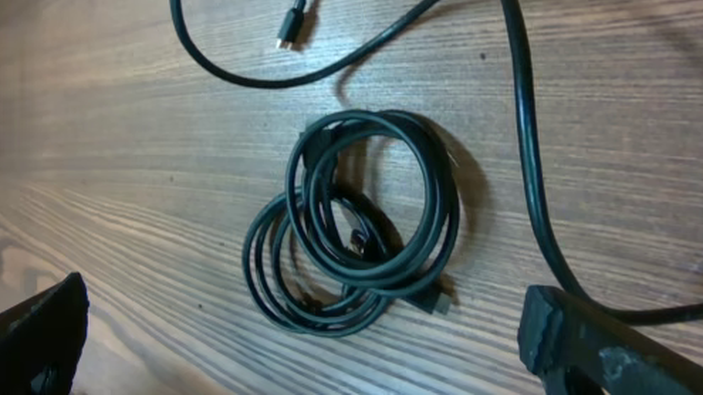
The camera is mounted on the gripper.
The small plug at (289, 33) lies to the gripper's left.
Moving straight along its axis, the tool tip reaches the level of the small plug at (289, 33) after 23.5 centimeters.
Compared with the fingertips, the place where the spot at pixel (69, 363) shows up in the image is lower.
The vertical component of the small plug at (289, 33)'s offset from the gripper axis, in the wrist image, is 0.8 centimeters up.
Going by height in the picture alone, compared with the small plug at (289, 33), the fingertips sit lower.
